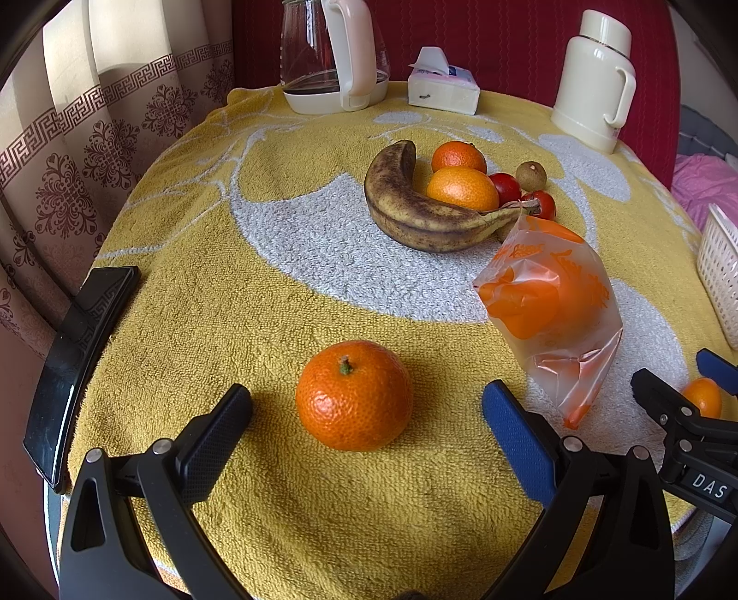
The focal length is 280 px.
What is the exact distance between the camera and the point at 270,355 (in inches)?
4.77

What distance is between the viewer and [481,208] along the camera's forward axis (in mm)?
140

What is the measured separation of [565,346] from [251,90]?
0.48 m

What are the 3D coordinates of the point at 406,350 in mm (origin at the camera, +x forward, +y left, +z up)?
(121, -18, -20)

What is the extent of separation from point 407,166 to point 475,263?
0.264 feet

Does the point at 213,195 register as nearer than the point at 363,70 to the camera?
Yes

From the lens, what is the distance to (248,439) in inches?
3.82

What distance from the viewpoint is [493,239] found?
6.20 inches

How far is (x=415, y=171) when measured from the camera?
0.20 m

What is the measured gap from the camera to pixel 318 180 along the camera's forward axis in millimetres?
199

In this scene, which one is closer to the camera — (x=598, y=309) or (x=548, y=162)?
(x=598, y=309)

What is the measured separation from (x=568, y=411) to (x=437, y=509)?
0.208 ft

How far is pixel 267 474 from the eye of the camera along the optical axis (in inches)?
3.49

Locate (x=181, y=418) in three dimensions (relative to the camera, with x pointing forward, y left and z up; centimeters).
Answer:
(9.9, 8.2, -5.1)

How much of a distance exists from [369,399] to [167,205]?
9.71 inches

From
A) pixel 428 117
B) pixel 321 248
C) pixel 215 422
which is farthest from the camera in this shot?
pixel 428 117

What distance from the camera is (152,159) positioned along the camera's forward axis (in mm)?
452
